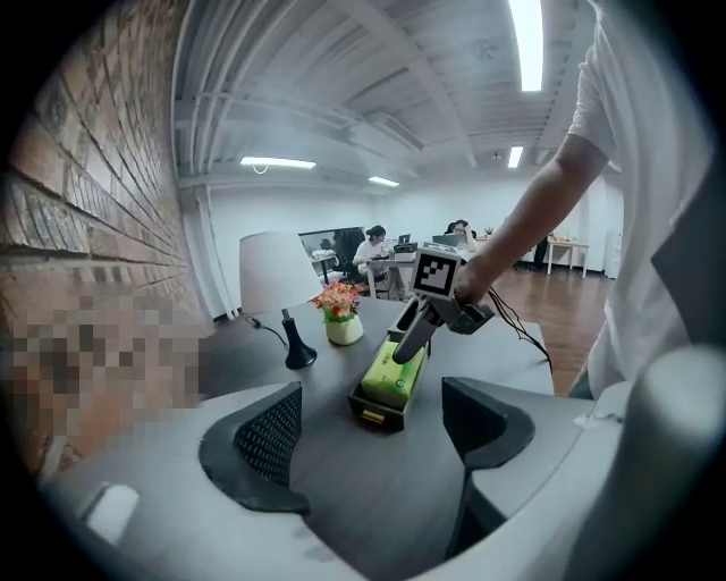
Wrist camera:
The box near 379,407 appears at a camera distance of 0.26 metres.
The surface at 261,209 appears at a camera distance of 2.91 metres.
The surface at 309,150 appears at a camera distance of 2.40 metres.
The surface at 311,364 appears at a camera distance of 0.46 metres.
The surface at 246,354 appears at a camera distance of 0.53 metres.
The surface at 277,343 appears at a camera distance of 0.59 metres.
